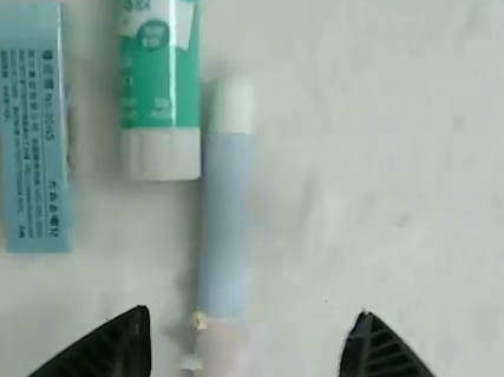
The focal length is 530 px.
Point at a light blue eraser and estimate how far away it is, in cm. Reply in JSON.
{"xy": [34, 141], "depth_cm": 15.8}
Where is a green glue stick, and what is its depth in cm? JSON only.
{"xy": [159, 71], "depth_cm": 15.1}
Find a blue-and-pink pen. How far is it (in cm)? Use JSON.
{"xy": [223, 260], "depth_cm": 18.0}
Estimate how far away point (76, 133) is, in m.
0.173
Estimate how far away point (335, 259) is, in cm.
19.1
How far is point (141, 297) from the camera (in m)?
0.187
